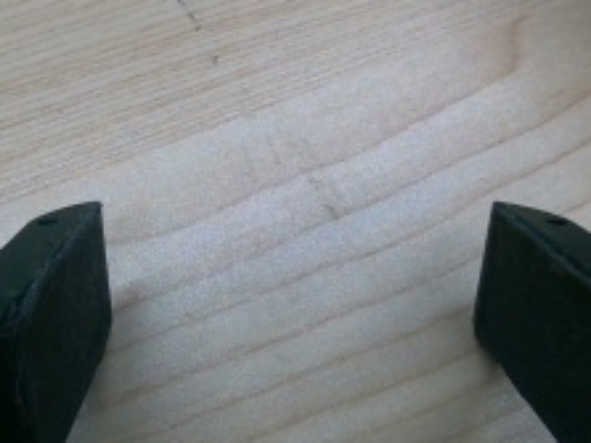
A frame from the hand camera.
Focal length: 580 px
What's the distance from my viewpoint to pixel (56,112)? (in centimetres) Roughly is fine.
12
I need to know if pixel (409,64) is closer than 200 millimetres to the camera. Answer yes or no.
Yes
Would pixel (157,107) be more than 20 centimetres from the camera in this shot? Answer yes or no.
No
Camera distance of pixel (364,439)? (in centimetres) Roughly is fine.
9
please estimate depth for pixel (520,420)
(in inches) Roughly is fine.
4
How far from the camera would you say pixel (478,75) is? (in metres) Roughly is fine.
0.14
